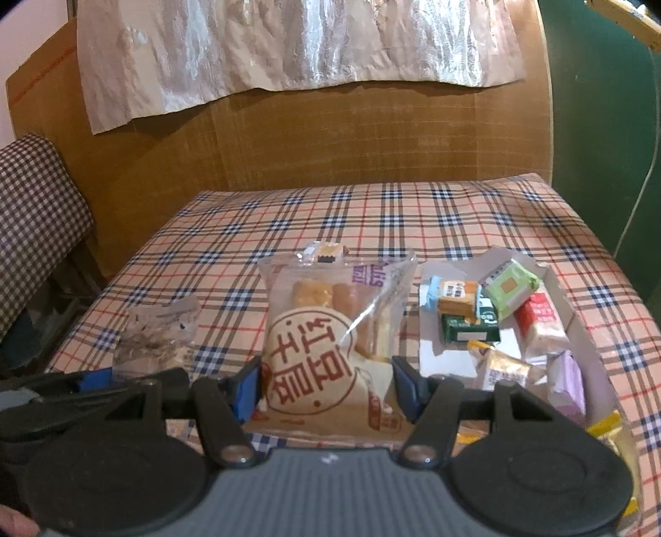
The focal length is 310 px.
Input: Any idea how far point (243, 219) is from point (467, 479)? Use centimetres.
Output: 60.8 cm
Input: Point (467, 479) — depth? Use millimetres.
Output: 43 mm
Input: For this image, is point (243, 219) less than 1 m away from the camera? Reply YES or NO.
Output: YES
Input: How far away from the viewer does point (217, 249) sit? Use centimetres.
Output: 52.2 cm
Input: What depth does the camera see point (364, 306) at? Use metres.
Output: 0.128 m
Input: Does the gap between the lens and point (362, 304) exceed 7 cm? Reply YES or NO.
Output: YES
